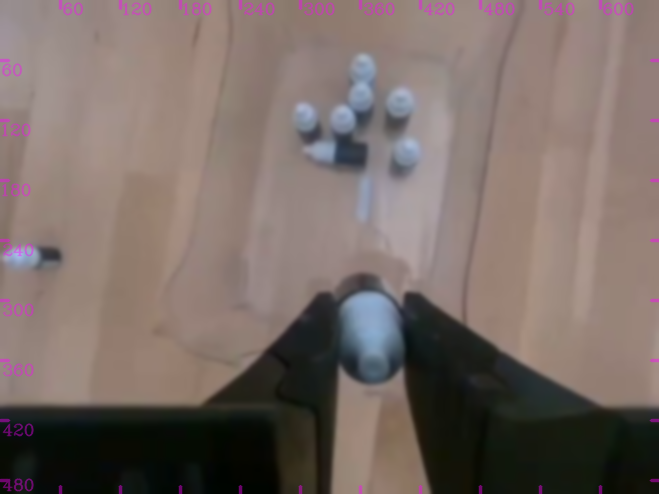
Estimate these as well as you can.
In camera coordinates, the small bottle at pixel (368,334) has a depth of 0.092 m.
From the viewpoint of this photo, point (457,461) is 0.070 m away.
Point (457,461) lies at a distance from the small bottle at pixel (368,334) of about 0.030 m.
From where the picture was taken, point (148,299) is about 0.364 m away.
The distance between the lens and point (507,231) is 0.341 m.
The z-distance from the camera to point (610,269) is 0.333 m.
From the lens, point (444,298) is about 0.343 m away.
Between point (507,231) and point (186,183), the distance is 0.260 m.
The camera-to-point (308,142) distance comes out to 0.358 m.
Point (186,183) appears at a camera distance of 0.366 m.
